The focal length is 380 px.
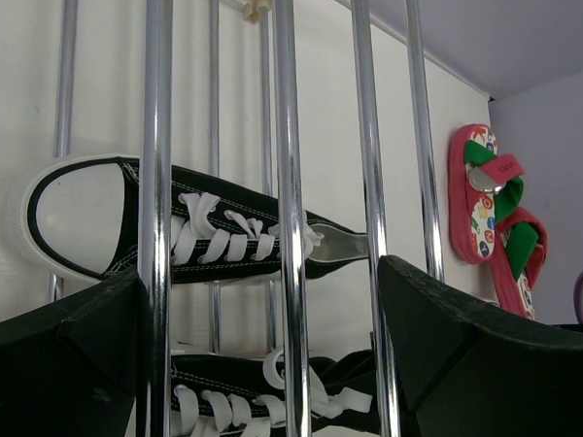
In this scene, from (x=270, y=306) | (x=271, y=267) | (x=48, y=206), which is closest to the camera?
(x=48, y=206)

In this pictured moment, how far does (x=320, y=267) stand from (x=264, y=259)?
0.195ft

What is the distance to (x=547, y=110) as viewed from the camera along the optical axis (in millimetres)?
776

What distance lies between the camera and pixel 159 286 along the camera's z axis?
0.117m

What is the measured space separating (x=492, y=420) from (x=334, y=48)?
0.504 metres

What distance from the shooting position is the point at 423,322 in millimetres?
102

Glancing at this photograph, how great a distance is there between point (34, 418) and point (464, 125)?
2.363 feet

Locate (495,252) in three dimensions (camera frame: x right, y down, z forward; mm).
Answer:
(342, 56, 636)

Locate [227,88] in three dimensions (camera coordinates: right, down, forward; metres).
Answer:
(-0.063, -0.129, 0.378)

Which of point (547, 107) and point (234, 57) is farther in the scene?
point (547, 107)

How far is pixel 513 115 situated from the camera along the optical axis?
82.4 cm

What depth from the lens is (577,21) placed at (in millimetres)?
594

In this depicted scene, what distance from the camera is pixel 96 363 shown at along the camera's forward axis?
0.091m

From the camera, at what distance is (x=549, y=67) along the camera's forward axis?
722 mm

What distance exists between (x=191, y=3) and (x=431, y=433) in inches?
15.65

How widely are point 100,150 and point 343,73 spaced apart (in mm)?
335

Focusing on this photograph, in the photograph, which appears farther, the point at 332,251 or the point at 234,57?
the point at 234,57

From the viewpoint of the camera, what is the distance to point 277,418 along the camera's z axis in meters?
0.239

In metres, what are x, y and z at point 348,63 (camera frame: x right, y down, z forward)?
(0.077, -0.210, 0.514)

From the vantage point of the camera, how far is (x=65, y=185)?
210 millimetres

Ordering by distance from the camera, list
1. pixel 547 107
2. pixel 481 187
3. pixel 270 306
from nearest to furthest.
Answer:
pixel 270 306 < pixel 481 187 < pixel 547 107

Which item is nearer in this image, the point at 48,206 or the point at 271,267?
the point at 48,206

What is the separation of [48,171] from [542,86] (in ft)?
2.980
